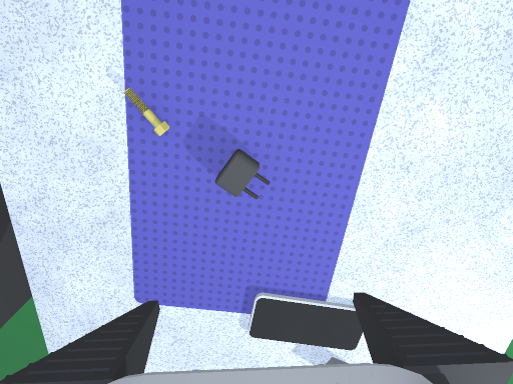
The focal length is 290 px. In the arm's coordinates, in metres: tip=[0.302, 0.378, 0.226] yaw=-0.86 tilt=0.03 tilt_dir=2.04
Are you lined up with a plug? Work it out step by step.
Plug: pixel (239, 174)
Going straight down, the gripper lands at: (257, 176)
Error right in the picture ≈ -0.015 m
Error up in the picture ≈ 0.005 m
Picture right, in the arm's axes = (cos(yaw), sin(yaw)) = (cos(-0.86), sin(-0.86)) = (0.652, -0.758)
Picture up, in the arm's axes = (-sin(yaw), cos(yaw)) = (0.758, 0.652)
Move = error right * picture right + error up * picture up = -0.015 * (0.652, -0.758) + 0.005 * (0.758, 0.652) = (-0.006, 0.015) m
New position = tip + move = (0.302, 0.378) + (-0.006, 0.015) = (0.296, 0.393) m
Distance to move = sqrt((-0.006)^2 + 0.015^2) = 0.016 m
Lined up (within 0.02 m)? 0.016 < 0.02, so yes
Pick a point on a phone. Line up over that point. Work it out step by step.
Phone: pixel (305, 322)
Going straight down, the gripper lands at: (257, 176)
Error right in the picture ≈ 0.053 m
Error up in the picture ≈ -0.194 m
Picture right, in the arm's axes = (cos(yaw), sin(yaw)) = (cos(-0.86), sin(-0.86)) = (0.652, -0.758)
Picture up, in the arm's axes = (-sin(yaw), cos(yaw)) = (0.758, 0.652)
Move = error right * picture right + error up * picture up = 0.053 * (0.652, -0.758) + (-0.194) * (0.758, 0.652) = (-0.112, -0.167) m
New position = tip + move = (0.302, 0.378) + (-0.112, -0.167) = (0.190, 0.211) m
Distance to move = sqrt((-0.112)^2 + (-0.167)^2) = 0.201 m
Lined up before moving (within 0.02 m)? 0.201 >= 0.02, so no
